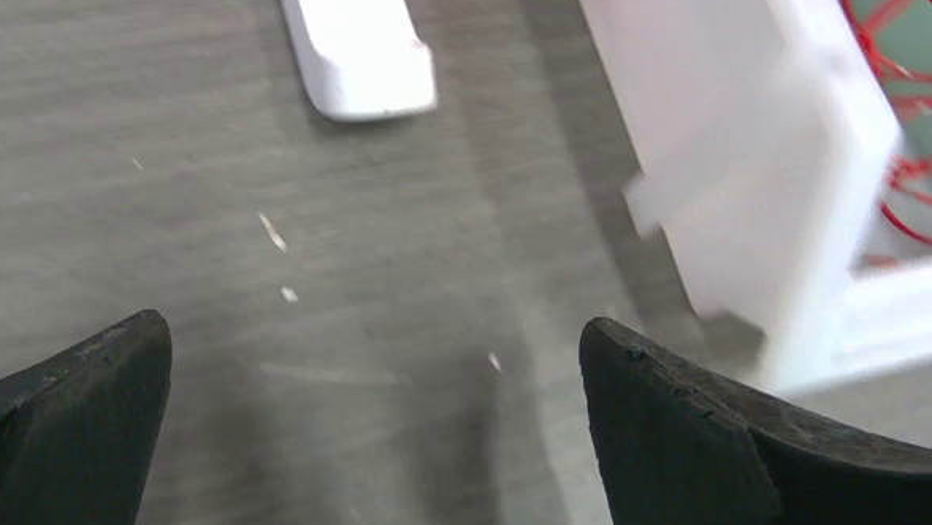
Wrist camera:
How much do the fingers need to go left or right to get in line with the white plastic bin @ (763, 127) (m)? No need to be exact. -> 0.08 metres right
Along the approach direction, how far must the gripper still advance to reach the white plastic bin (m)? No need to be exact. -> ~0.03 metres
